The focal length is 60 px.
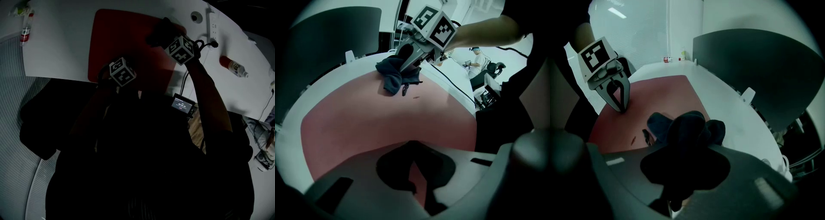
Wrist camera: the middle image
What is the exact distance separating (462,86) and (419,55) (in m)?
0.32

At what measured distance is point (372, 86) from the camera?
0.15m

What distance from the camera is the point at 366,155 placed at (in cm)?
7.9

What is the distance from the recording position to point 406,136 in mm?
111

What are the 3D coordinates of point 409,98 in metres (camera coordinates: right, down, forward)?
(-0.006, -0.029, 0.159)

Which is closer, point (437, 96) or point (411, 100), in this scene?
point (411, 100)

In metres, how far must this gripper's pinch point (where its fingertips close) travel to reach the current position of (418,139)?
0.005

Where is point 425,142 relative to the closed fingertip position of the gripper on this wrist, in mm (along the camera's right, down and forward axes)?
(17, 11, 8)

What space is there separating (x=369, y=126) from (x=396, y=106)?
0.214 ft

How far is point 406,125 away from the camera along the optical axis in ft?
0.40

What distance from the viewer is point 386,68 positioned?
14.8 centimetres

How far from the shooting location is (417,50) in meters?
0.12

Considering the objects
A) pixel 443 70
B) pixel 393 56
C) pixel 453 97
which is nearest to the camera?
pixel 393 56

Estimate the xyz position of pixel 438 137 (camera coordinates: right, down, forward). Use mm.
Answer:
(57, 58, 126)

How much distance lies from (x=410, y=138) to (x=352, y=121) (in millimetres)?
113

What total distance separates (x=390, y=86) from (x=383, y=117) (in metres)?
0.08

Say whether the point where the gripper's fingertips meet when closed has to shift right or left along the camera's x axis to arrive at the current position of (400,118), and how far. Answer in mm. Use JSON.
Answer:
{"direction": "left", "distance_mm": 31}

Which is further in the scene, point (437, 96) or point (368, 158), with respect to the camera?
point (437, 96)

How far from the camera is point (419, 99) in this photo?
0.17 metres

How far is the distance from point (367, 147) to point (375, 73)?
20.5cm

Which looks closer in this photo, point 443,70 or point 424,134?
point 424,134

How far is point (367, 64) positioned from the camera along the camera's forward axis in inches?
7.92

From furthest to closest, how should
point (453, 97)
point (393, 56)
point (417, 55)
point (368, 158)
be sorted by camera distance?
point (453, 97)
point (393, 56)
point (417, 55)
point (368, 158)

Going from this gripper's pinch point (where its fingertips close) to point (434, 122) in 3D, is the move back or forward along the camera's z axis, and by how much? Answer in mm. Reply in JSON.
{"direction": "forward", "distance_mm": 32}

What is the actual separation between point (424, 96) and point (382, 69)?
0.14 metres

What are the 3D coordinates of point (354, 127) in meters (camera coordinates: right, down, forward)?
(-0.102, 0.031, 0.091)

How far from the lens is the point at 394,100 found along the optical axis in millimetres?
143
